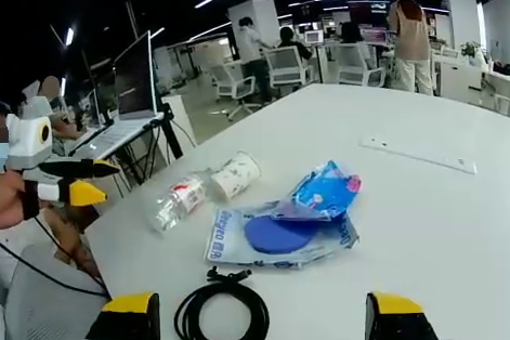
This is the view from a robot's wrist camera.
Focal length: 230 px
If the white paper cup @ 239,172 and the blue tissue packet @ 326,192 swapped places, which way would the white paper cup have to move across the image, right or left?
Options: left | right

right

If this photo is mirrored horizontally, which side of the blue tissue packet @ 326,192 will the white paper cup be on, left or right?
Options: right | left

right

